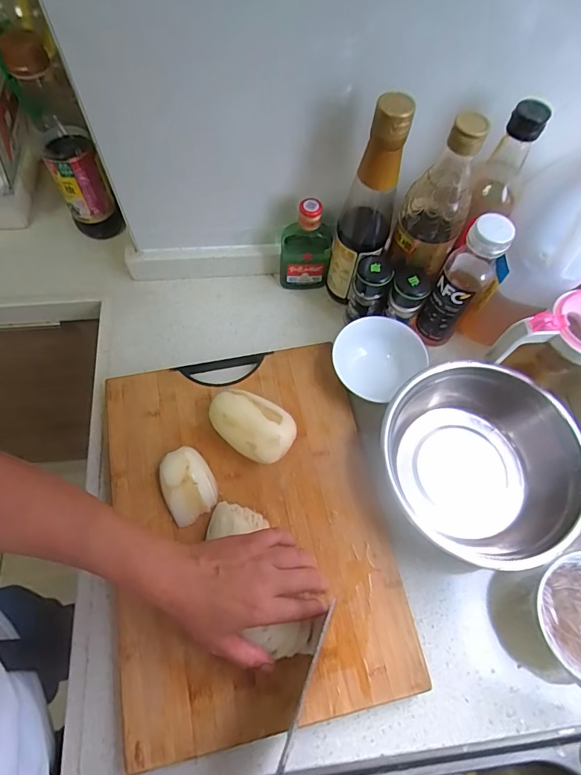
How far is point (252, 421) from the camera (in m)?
0.450
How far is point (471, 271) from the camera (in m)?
0.477
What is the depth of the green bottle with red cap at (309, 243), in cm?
55.5
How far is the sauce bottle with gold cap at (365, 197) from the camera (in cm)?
48.6
